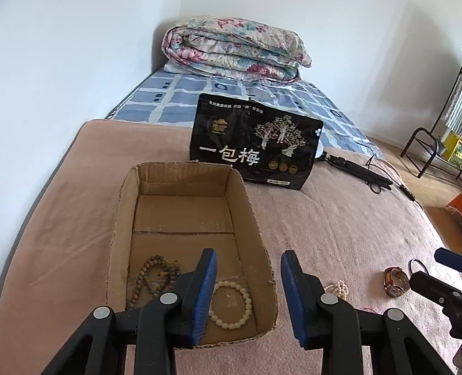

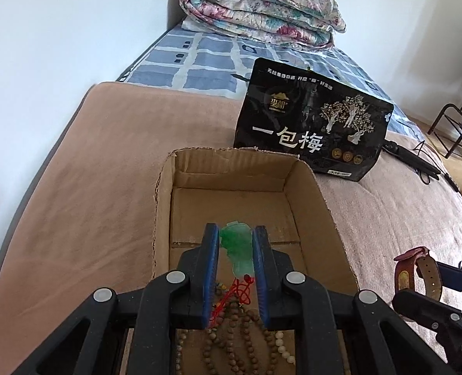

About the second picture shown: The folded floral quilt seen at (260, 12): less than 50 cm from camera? no
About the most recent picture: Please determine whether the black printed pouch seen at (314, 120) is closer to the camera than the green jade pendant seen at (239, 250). no
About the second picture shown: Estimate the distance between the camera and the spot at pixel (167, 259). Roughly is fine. About 23 cm.
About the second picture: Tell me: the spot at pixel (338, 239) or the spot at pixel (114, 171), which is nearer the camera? The closer one is the spot at pixel (338, 239).
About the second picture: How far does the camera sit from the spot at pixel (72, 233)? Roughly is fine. The spot at pixel (72, 233) sits about 23 cm away.
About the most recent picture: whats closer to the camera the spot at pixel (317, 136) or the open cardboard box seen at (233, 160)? Should be the open cardboard box seen at (233, 160).
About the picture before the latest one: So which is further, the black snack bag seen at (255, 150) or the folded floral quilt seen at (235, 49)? It's the folded floral quilt.
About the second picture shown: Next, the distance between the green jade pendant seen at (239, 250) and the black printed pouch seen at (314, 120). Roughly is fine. They're about 27 cm apart.
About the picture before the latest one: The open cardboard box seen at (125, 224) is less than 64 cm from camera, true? yes
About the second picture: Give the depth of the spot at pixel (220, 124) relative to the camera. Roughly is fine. 40 cm, roughly.
